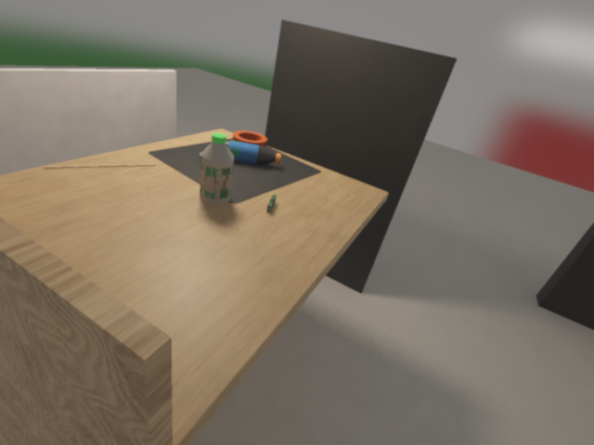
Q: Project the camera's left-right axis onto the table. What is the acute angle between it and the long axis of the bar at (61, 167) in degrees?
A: 30
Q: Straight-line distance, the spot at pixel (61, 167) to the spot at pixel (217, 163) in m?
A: 0.370
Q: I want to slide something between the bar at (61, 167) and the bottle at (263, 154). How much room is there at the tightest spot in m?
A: 0.182
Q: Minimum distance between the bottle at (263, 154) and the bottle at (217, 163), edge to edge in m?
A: 0.187
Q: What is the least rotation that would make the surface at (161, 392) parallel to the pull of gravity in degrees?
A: 0
